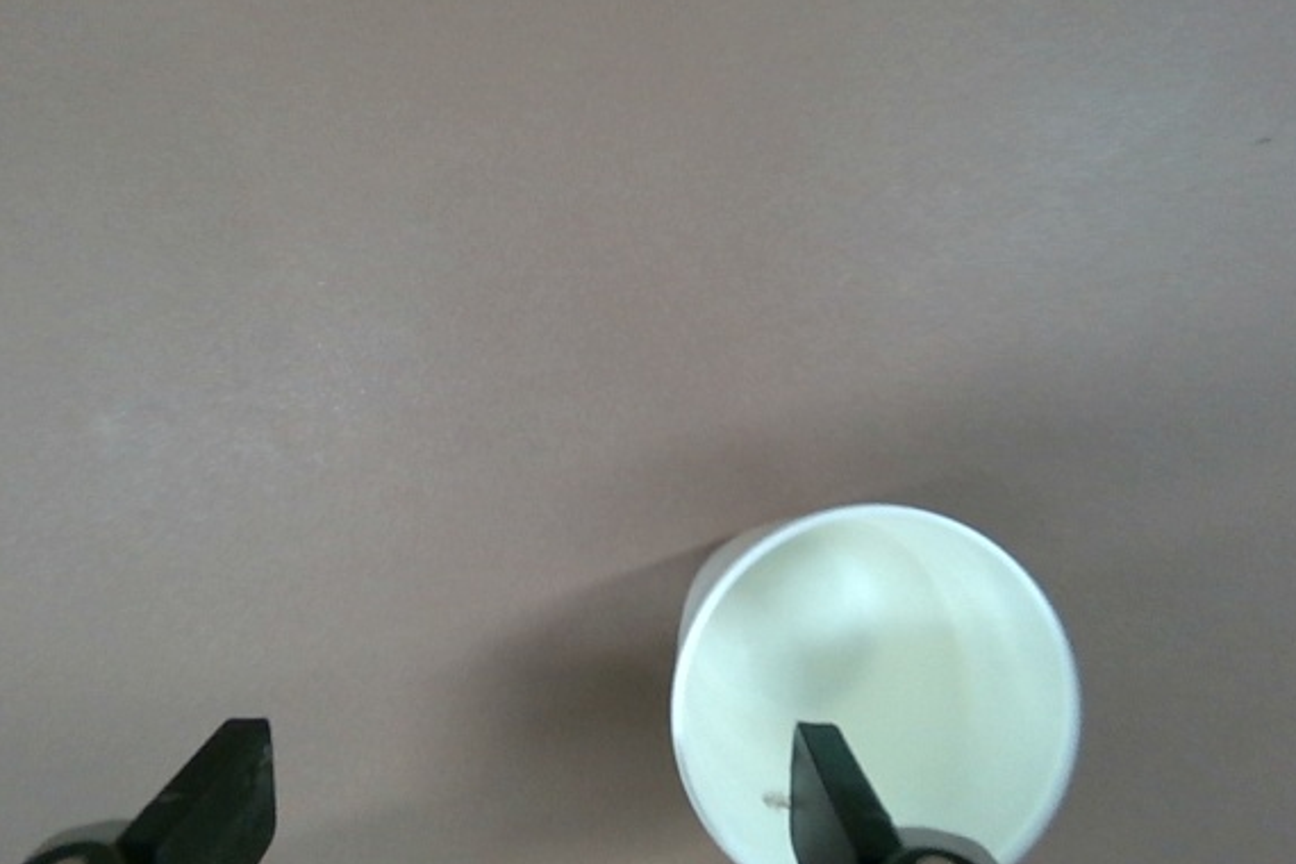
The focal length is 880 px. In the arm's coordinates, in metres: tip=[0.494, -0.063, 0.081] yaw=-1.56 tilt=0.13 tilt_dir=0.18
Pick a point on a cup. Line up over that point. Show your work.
Cup: at (885, 621)
Going straight down, the gripper lands at: (558, 668)
Error right in the image ≈ 0.089 m
Error up in the image ≈ 0.014 m
Image right, in the arm's axes = (cos(yaw), sin(yaw)) = (cos(-1.56), sin(-1.56)) = (0.011, -1.000)
Image up, in the arm's axes = (-sin(yaw), cos(yaw)) = (1.000, 0.011)
Move = error right × image right + error up × image up = 0.089 × (0.011, -1.000) + 0.014 × (1.000, 0.011) = (0.015, -0.089) m
Goal = tip + move = (0.494, -0.063) + (0.015, -0.089) = (0.509, -0.152) m
Distance to move = √(0.015² + (-0.089)²) = 0.090 m
Lined up to begin with (within 0.02 m)? 0.090 ≥ 0.02, so no
